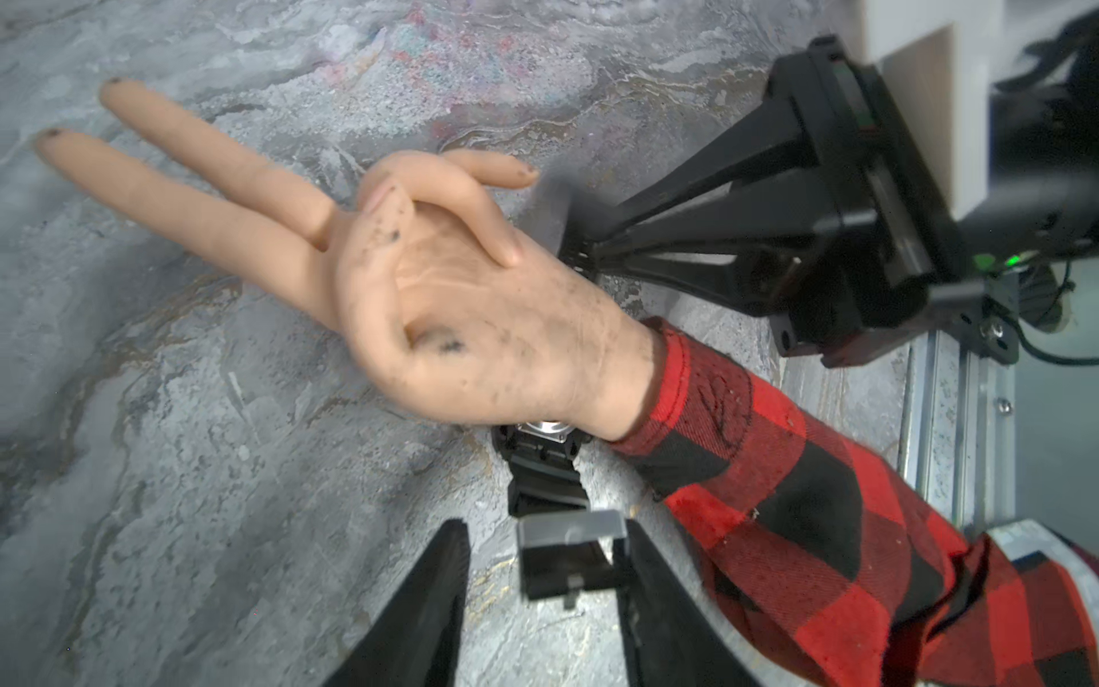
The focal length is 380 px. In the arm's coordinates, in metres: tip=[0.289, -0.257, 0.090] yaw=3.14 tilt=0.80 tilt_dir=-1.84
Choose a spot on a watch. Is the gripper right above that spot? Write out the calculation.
Watch: pixel (544, 451)
Going straight down, the gripper lands at: (541, 543)
Error right in the picture ≈ 0.011 m
Error up in the picture ≈ 0.020 m
Picture right, in the arm's axes = (cos(yaw), sin(yaw)) = (cos(3.14), sin(3.14)) = (-1.000, 0.002)
Picture up, in the arm's axes = (-sin(yaw), cos(yaw)) = (-0.002, -1.000)
Move = error right × picture right + error up × picture up = 0.011 × (-1.000, 0.002) + 0.020 × (-0.002, -1.000) = (-0.011, -0.020) m
Goal = tip + move = (0.289, -0.257) + (-0.011, -0.020) = (0.278, -0.277) m
Distance to move = √((-0.011)² + (-0.020)²) = 0.023 m
Lined up (within 0.02 m)? 0.023 ≥ 0.02, so no
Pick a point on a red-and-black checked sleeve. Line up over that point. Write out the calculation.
Red-and-black checked sleeve: pixel (803, 475)
Going straight down, the gripper lands at: (541, 543)
Error right in the picture ≈ 0.114 m
Error up in the picture ≈ 0.011 m
Picture right, in the arm's axes = (cos(yaw), sin(yaw)) = (cos(3.14), sin(3.14)) = (-1.000, 0.002)
Picture up, in the arm's axes = (-sin(yaw), cos(yaw)) = (-0.002, -1.000)
Move = error right × picture right + error up × picture up = 0.114 × (-1.000, 0.002) + 0.011 × (-0.002, -1.000) = (-0.114, -0.011) m
Goal = tip + move = (0.289, -0.257) + (-0.114, -0.011) = (0.175, -0.268) m
Distance to move = √((-0.114)² + (-0.011)²) = 0.115 m
Lined up before the move (within 0.02 m)? 0.115 ≥ 0.02, so no
